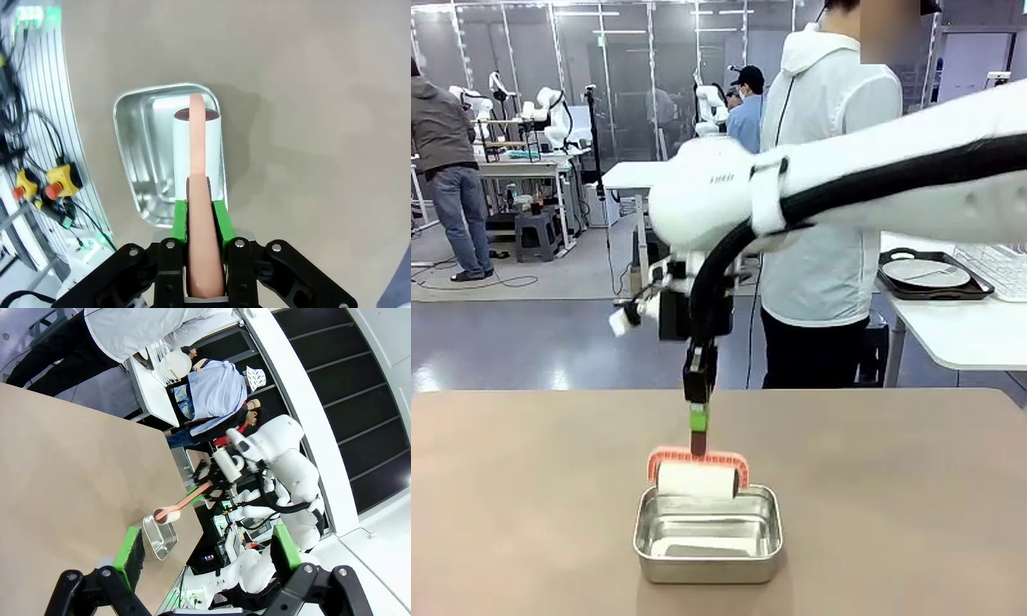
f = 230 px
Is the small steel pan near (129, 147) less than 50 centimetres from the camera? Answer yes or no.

Yes

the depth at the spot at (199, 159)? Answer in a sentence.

That's 18.0 centimetres.

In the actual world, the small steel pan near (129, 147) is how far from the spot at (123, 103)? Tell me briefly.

About 5.9 centimetres.

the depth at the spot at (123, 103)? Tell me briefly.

About 26.2 centimetres from the camera.

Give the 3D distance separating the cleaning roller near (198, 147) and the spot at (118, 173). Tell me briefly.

approx 23.2 centimetres

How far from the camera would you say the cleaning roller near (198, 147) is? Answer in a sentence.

The depth is 18.0 centimetres.

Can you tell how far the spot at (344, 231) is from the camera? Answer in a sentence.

I'd say 31.9 centimetres.

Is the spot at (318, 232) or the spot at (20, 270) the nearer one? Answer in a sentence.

The spot at (318, 232) is nearer.

